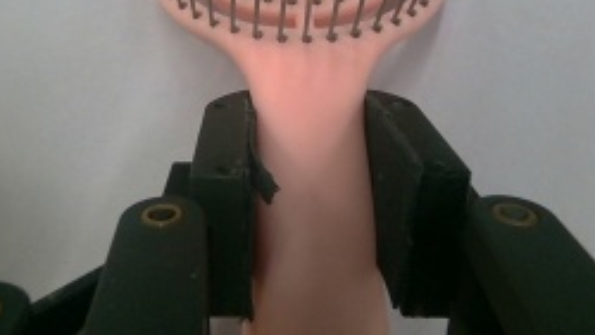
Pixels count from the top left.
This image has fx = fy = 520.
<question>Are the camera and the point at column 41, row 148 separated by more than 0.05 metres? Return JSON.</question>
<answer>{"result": true}</answer>
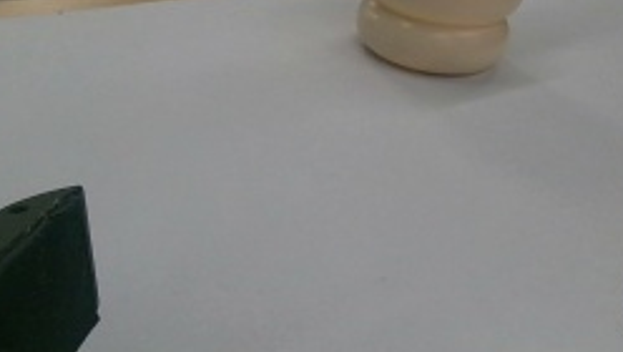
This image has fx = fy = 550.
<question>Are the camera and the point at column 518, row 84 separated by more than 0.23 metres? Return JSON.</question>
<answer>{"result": true}</answer>
